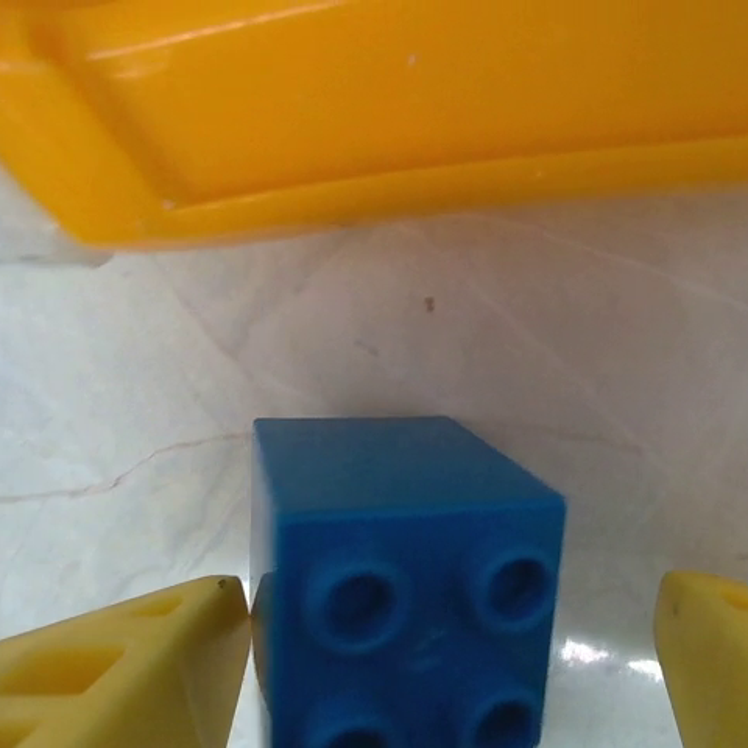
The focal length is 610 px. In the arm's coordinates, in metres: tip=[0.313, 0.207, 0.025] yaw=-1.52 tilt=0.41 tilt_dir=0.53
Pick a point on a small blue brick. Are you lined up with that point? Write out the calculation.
Small blue brick: at (407, 544)
Going straight down, the gripper lands at: (449, 606)
Error right in the picture ≈ 0.000 m
Error up in the picture ≈ 0.019 m
Picture right, in the arm's axes = (cos(yaw), sin(yaw)) = (cos(-1.52), sin(-1.52)) = (0.051, -0.999)
Picture up, in the arm's axes = (-sin(yaw), cos(yaw)) = (0.999, 0.051)
Move = error right × picture right + error up × picture up = 0.000 × (0.051, -0.999) + 0.019 × (0.999, 0.051) = (0.019, 0.001) m
New position = tip + move = (0.313, 0.207) + (0.019, 0.001) = (0.332, 0.208) m
Distance to move = √(0.019² + 0.001²) = 0.019 m
Lined up (within 0.02 m)? 0.019 < 0.02, so yes
